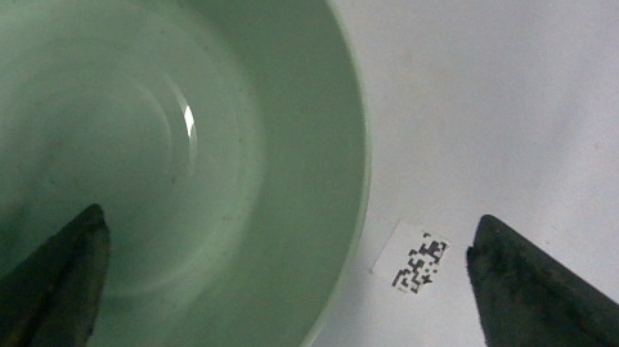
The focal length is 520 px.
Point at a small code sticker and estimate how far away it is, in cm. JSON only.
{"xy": [408, 261], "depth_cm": 14.7}
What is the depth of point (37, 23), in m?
0.133
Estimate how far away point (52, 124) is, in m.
0.132
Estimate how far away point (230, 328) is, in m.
0.115
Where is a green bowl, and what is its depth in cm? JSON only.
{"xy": [68, 26], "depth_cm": 13.4}
